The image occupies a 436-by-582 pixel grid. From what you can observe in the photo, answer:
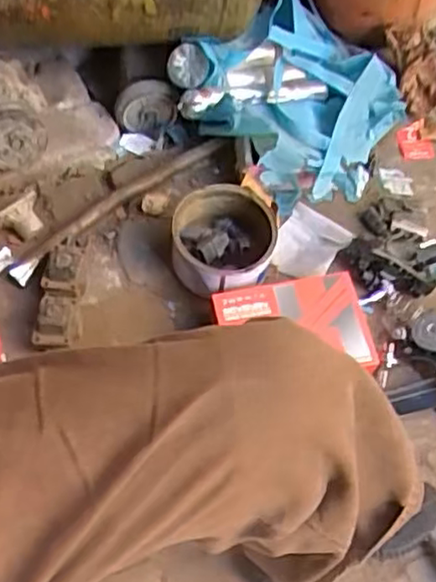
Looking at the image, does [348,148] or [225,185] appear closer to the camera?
[225,185]

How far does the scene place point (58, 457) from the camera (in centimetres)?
40.7

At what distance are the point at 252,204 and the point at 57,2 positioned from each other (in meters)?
0.39

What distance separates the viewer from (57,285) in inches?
37.38

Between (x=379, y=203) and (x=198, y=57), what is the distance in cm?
37.8

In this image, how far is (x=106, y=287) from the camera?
1005mm

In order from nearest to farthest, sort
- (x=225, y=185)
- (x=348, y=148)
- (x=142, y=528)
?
1. (x=142, y=528)
2. (x=225, y=185)
3. (x=348, y=148)

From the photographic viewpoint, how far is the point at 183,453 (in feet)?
1.35

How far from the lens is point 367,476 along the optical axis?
66.7 centimetres

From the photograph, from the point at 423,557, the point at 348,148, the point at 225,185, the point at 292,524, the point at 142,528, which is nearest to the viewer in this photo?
the point at 142,528

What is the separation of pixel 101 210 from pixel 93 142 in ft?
0.40

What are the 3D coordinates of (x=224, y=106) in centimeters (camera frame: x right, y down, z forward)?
(1.0, -29.1, 106.3)

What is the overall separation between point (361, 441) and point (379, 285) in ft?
1.52

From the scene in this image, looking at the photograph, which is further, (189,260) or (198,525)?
(189,260)

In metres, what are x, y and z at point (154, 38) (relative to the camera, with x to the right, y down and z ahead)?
(-0.096, -0.382, 1.027)

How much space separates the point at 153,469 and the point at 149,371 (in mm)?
63

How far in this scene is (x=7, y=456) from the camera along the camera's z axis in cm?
40.5

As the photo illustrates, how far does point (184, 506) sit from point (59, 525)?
7.8 centimetres

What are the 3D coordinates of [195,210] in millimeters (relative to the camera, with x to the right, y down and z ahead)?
(-34, -125, 1039)

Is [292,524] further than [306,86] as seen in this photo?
No

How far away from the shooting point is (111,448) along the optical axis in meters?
0.41

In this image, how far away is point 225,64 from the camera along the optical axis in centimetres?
110.4

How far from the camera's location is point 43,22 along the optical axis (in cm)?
91.9
